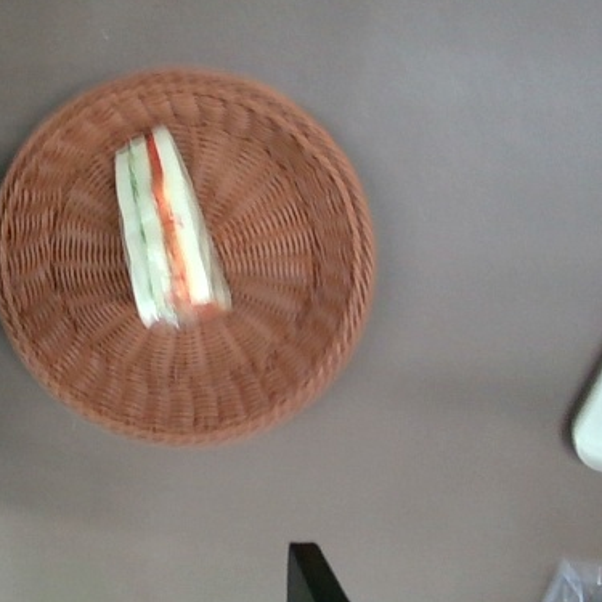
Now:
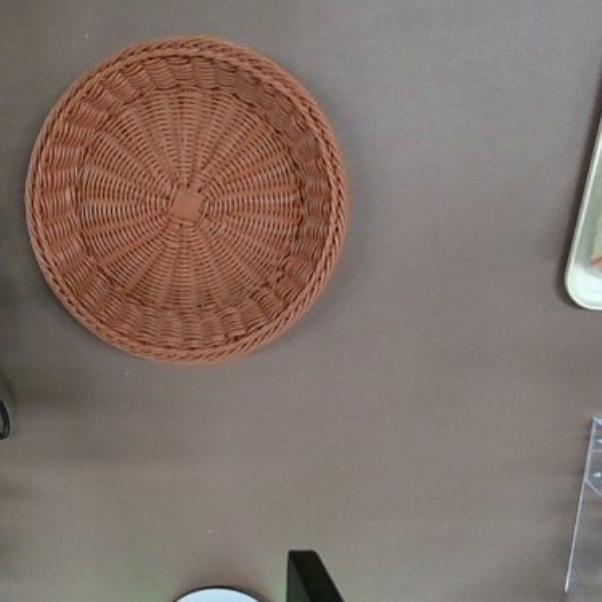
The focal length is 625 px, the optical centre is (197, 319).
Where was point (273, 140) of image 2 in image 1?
[299, 213]
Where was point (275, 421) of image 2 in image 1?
[227, 509]
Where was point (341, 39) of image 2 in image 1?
[402, 113]
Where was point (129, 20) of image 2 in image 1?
[162, 29]
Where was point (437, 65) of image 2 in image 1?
[501, 168]
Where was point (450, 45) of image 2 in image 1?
[521, 150]
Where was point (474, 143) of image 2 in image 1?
[517, 264]
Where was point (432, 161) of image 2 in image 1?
[468, 272]
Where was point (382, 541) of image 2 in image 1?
out of view
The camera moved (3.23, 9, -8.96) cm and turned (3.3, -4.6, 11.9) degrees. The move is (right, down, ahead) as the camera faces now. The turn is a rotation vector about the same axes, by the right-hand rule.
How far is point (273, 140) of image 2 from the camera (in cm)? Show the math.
Match in image 1: (299, 213)
Lens distortion: small
Without the rotation = (299, 213) rotated by (-3.3, 4.6, -11.9) degrees = (329, 224)
Parallax in y = 224 - 140 = 84 px
Pixels from centre = 224 - 319 = -95 px
Depth = (focal length · move down - pixels from centre · move ahead) / parallax = (625 · 9 - (-95) · (-8.96)) / 84 = (5625 - 851.2) / 84 = 4773.8 / 84 = 56.8 cm
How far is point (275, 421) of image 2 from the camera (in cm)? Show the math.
Match in image 1: (227, 509)
Lens distortion: small
Without the rotation = (227, 509) rotated by (-3.3, 4.6, -11.9) degrees = (322, 535)
Parallax in y = 535 - 421 = 114 px
Pixels from centre = 535 - 319 = 216 px
Depth = (focal length · move down - pixels from centre · move ahead) / parallax = (625 · 9 - 216 · (-8.96)) / 114 = (5625 - (-1935.36)) / 114 = 7560.36 / 114 = 66.3 cm
